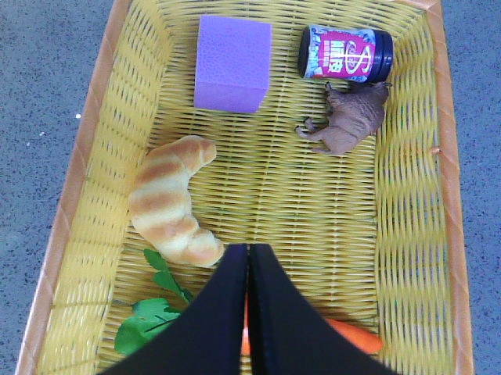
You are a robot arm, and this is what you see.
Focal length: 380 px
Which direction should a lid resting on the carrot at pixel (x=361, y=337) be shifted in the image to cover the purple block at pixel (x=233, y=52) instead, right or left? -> left
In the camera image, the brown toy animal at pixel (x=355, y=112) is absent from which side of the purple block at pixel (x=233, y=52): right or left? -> left
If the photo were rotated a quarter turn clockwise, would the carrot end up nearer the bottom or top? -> bottom
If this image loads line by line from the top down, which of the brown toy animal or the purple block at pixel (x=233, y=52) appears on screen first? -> the purple block
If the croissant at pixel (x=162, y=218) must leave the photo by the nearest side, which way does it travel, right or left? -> left
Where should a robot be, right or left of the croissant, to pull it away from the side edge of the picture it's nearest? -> right
